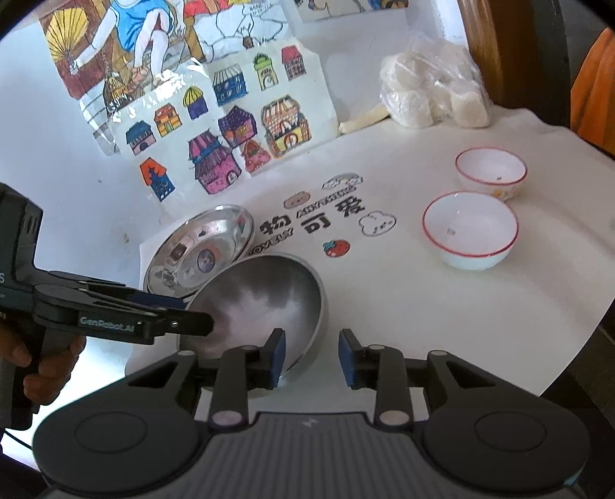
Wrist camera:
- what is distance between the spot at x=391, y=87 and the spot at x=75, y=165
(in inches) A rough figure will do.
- 22 inches
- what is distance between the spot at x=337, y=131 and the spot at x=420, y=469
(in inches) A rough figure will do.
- 21 inches
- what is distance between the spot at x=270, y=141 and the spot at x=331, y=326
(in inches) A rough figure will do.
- 14 inches
